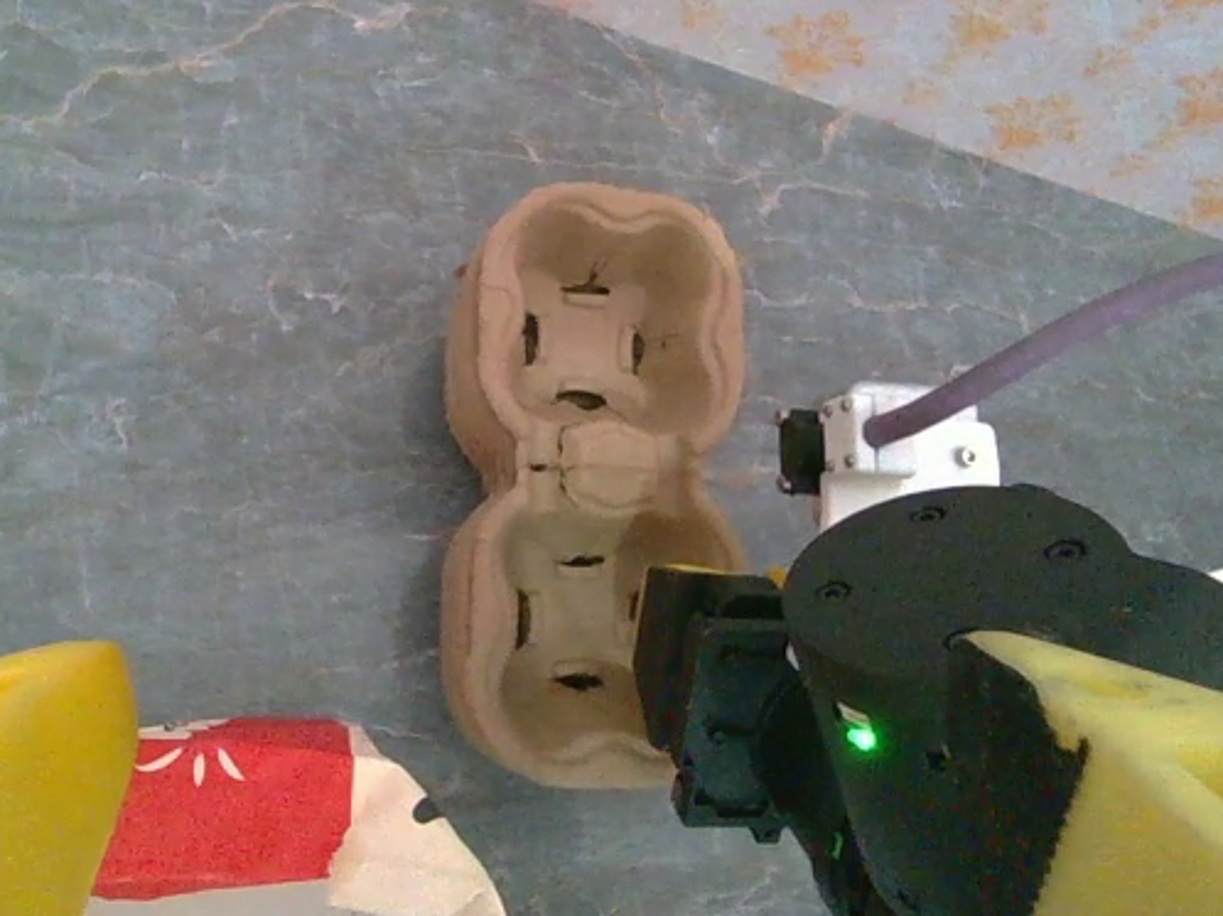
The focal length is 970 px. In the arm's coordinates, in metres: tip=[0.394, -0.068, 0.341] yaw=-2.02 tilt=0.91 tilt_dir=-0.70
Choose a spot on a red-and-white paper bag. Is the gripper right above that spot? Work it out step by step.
Red-and-white paper bag: at (234, 843)
Where the gripper would land: (373, 722)
Error right in the picture ≈ -0.025 m
Error up in the picture ≈ -0.020 m
Picture right, in the arm's axes = (cos(yaw), sin(yaw)) = (cos(-2.02), sin(-2.02)) = (-0.434, -0.901)
Picture up, in the arm's axes = (-sin(yaw), cos(yaw)) = (0.901, -0.434)
Move = error right × picture right + error up × picture up = -0.025 × (-0.434, -0.901) + (-0.020) × (0.901, -0.434) = (-0.007, 0.031) m
New position = tip + move = (0.394, -0.068) + (-0.007, 0.031) = (0.387, -0.037) m
Distance to move = √((-0.007)² + 0.031²) = 0.032 m
Lined up (within 0.02 m)? 0.032 ≥ 0.02, so no
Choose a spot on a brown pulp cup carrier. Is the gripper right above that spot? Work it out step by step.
Brown pulp cup carrier: at (590, 475)
Where the gripper would land: (373, 722)
Error right in the picture ≈ 0.090 m
Error up in the picture ≈ 0.085 m
Picture right, in the arm's axes = (cos(yaw), sin(yaw)) = (cos(-2.02), sin(-2.02)) = (-0.434, -0.901)
Picture up, in the arm's axes = (-sin(yaw), cos(yaw)) = (0.901, -0.434)
Move = error right × picture right + error up × picture up = 0.090 × (-0.434, -0.901) + 0.085 × (0.901, -0.434) = (0.038, -0.118) m
New position = tip + move = (0.394, -0.068) + (0.038, -0.118) = (0.432, -0.186) m
Distance to move = √(0.038² + (-0.118)²) = 0.124 m
Lined up (within 0.02 m)? 0.124 ≥ 0.02, so no
